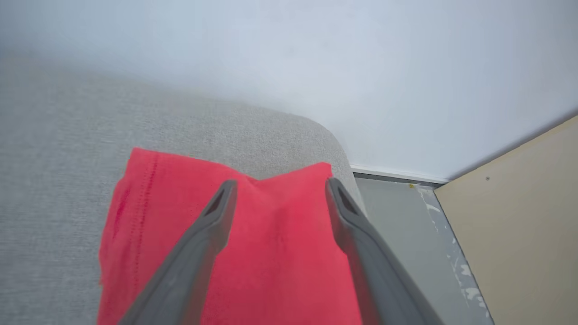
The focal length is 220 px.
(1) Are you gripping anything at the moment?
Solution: Nothing is clearly gripped
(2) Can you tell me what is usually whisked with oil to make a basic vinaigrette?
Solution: Vinegar
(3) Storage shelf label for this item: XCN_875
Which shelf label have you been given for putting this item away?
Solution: XCN_875
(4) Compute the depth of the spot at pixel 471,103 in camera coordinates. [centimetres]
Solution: Approx. 52.4 centimeters
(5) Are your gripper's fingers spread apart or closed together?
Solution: They are spread apart.
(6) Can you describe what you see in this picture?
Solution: A piece of red fabric lies on a grey, fabric-like surface beside a pale wall, with two dark gripper fingers in front and a beige panel off to the right.
